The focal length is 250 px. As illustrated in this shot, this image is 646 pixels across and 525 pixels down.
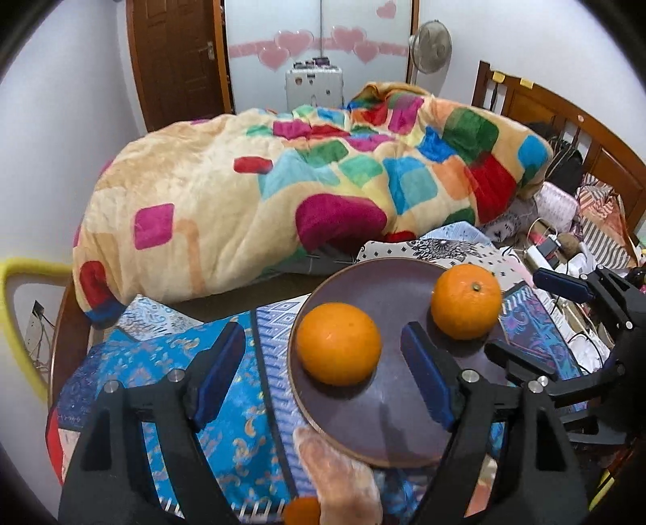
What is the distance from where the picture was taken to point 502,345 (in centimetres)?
11.3

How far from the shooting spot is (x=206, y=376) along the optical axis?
72 mm

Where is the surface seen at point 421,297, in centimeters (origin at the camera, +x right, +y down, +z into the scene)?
(9.5, 3.6, 22.7)

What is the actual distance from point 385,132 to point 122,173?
0.784 m

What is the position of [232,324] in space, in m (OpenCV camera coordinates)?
(-0.043, 0.030, 0.108)

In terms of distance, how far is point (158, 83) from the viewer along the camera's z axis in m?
1.460

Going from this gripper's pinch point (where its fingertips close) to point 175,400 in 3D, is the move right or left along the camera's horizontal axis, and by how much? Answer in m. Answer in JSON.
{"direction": "left", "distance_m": 0.047}

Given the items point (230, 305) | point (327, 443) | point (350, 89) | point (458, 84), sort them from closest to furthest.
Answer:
1. point (327, 443)
2. point (230, 305)
3. point (458, 84)
4. point (350, 89)

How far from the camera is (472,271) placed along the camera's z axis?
0.589ft

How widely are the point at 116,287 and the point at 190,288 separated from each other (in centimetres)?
21.8

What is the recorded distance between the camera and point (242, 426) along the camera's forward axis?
15.8cm

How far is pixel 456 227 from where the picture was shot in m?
0.431

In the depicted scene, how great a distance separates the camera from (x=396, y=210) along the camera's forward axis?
0.451 metres

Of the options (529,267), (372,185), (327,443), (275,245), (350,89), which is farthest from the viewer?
(350,89)

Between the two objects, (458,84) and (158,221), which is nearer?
(158,221)

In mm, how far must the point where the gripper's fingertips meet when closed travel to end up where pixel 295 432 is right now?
86

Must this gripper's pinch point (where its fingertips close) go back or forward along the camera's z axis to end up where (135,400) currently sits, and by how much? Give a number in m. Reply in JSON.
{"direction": "back", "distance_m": 0.074}

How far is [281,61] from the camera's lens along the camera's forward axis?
1333 mm

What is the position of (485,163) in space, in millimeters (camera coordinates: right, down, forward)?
(393, -234, 475)

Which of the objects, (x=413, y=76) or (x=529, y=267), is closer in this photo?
(x=529, y=267)

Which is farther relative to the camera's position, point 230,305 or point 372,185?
point 372,185

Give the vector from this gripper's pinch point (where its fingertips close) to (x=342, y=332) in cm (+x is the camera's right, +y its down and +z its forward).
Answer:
(1.3, 1.4, 3.0)

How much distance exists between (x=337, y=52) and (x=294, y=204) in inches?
69.53

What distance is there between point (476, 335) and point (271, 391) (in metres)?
0.175

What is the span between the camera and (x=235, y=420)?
0.527 feet

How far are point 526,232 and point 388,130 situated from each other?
1.822 ft

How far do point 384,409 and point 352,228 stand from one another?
10.31 inches
